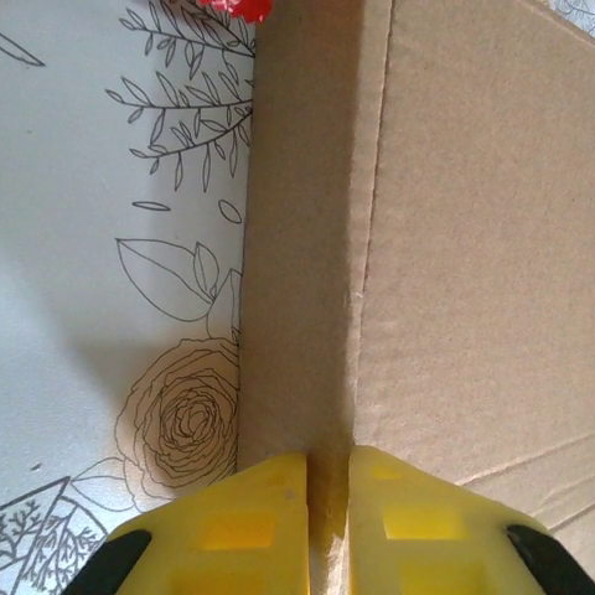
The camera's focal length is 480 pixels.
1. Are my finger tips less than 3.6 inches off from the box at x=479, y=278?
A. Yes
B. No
A
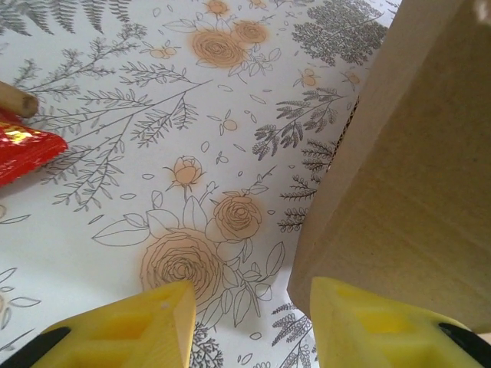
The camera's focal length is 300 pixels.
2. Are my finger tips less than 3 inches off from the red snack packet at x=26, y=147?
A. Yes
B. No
B
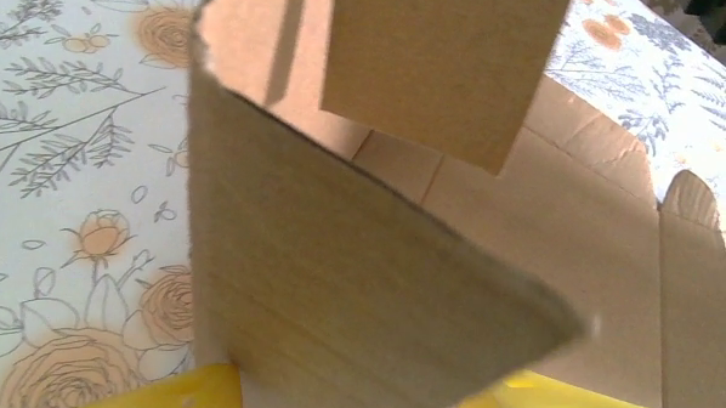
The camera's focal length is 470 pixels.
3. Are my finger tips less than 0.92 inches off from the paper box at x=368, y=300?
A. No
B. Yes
A
